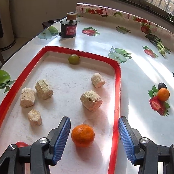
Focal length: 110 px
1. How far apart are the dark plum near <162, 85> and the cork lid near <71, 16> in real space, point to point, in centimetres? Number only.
35.4
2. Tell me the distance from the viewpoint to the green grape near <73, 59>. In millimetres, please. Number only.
274
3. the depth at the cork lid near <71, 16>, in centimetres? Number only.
31.7
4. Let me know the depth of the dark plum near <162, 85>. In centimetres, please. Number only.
26.1
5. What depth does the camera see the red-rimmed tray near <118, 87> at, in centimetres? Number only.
22.9
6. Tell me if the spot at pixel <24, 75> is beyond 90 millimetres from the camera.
yes
